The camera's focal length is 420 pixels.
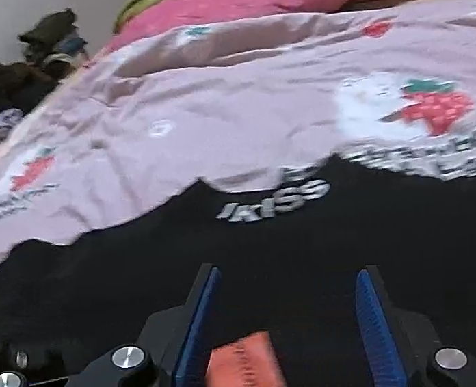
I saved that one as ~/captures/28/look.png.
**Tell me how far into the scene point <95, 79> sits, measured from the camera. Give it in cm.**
About 72.2 centimeters

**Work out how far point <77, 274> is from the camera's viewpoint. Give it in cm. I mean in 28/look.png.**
About 35.4 centimeters

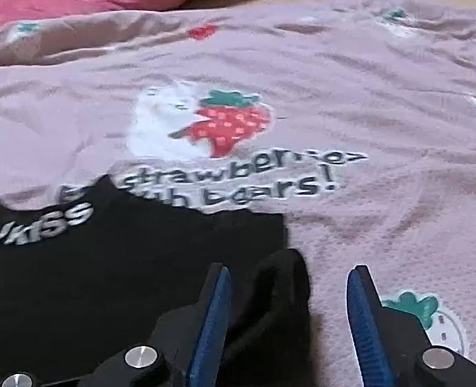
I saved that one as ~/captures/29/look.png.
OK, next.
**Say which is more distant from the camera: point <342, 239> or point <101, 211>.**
Point <101, 211>

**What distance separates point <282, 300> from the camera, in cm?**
About 20.7 centimeters

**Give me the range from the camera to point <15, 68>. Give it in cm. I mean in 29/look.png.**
About 56.3 centimeters

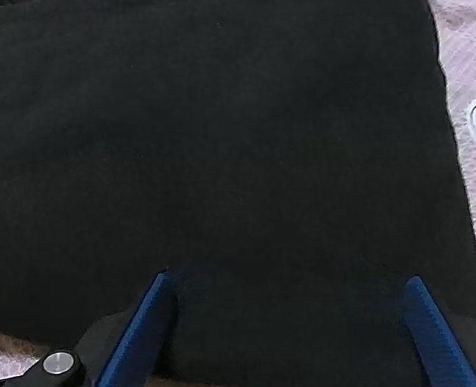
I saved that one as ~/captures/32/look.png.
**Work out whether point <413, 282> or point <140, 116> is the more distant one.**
Point <140, 116>

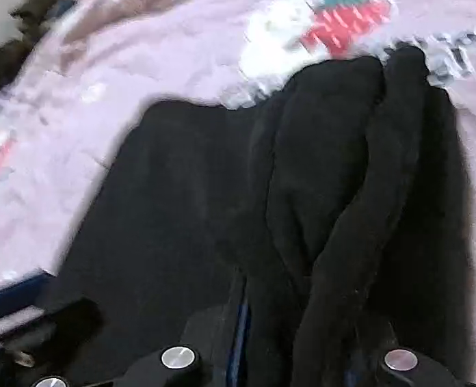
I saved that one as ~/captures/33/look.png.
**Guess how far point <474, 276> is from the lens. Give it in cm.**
About 14.6 centimeters

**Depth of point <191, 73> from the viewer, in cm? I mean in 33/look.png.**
About 40.4 centimeters

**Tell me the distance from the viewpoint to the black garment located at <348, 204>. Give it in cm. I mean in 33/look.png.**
About 12.7 centimeters

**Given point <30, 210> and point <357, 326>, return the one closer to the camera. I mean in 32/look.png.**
Point <357, 326>

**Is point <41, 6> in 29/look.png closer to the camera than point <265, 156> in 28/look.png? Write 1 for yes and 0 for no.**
0

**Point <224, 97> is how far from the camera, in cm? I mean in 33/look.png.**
About 33.7 centimeters

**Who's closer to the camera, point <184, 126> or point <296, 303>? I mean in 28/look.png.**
Point <296, 303>

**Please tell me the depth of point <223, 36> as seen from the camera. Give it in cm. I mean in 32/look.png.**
About 18.7 centimeters

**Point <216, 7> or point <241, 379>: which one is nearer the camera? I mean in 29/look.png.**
Point <241, 379>

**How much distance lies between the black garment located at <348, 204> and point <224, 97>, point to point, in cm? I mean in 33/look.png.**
About 22.9 centimeters

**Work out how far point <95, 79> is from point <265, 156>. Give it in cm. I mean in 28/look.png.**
About 45.7 centimeters

